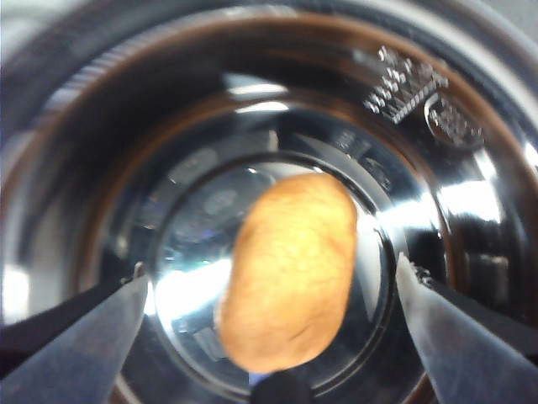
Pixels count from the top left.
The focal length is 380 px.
What's the span of the potato at [290, 269] along its longest direction?
about 82 millimeters
Now determine: the steamer at [437, 194] or the potato at [290, 269], which is farther from the camera?
the steamer
Does the potato at [290, 269] fit in 30 millimeters of space side to side?
no
